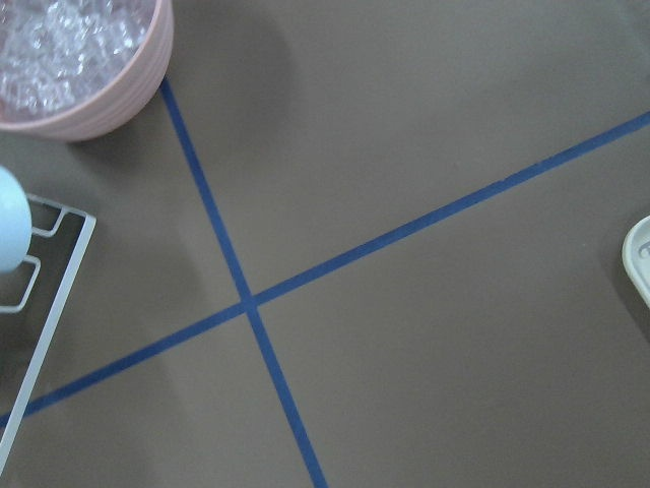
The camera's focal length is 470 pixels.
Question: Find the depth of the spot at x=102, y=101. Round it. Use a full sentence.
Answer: Along the camera's viewing axis, the spot at x=102, y=101 is 14 inches out.

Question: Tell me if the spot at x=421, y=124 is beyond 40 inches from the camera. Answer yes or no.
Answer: No.

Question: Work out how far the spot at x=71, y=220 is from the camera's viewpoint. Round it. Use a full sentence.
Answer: The spot at x=71, y=220 has a depth from the camera of 16 inches.

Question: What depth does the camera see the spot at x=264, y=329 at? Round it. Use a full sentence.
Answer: Looking through the camera, the spot at x=264, y=329 is about 15 inches away.

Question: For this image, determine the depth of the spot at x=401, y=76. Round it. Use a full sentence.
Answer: The spot at x=401, y=76 has a depth from the camera of 16 inches.

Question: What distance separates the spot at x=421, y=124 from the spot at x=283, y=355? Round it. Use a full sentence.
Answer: The distance of the spot at x=421, y=124 from the spot at x=283, y=355 is about 9 inches.

